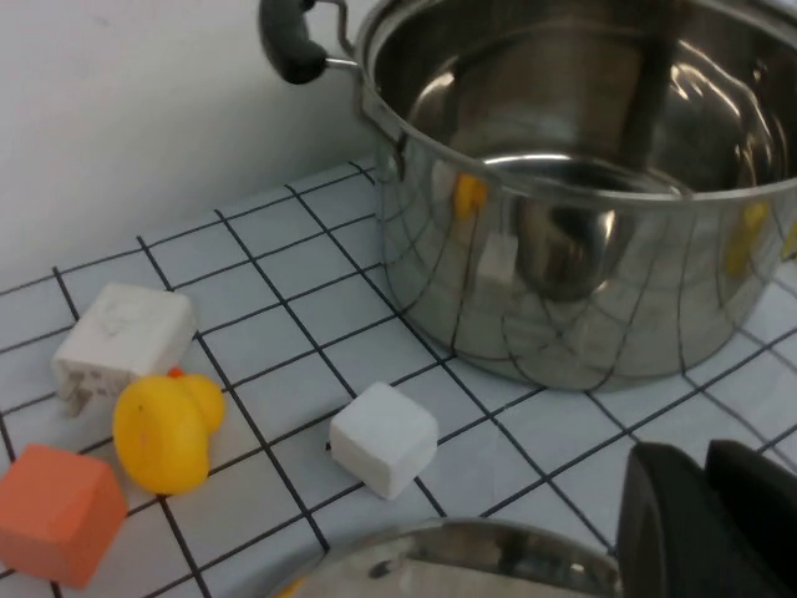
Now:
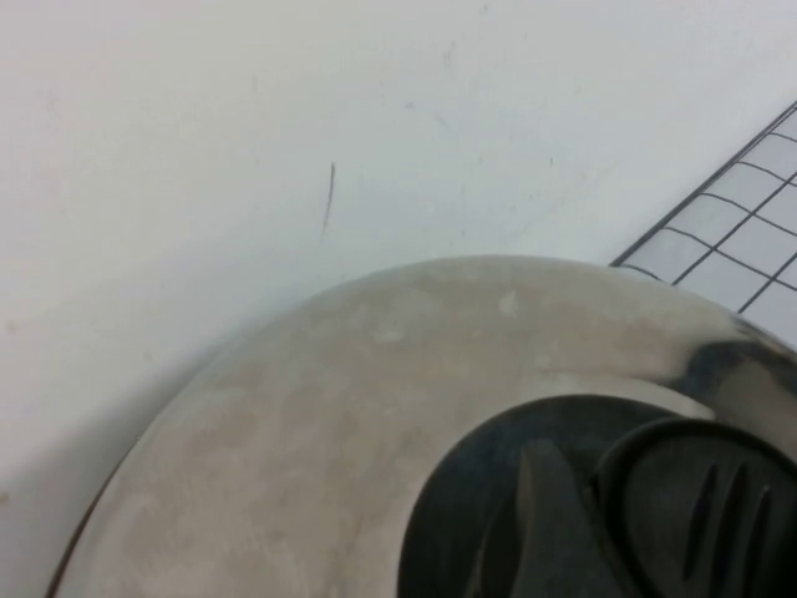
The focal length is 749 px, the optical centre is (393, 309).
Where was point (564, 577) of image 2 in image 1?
on the gripper
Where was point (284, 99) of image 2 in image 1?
out of view
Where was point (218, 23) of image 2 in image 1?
out of view
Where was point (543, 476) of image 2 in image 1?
on the gripper
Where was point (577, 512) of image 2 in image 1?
on the gripper
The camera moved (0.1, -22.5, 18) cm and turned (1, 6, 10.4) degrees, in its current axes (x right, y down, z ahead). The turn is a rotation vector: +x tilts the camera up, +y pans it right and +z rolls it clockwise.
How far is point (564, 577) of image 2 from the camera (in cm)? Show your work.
Match in image 1: it moves with the camera, so can't triangulate
Estimated depth ≈ 7.6 cm
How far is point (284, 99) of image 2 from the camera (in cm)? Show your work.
Match in image 1: out of view, so can't triangulate
Estimated depth ≈ 24.0 cm
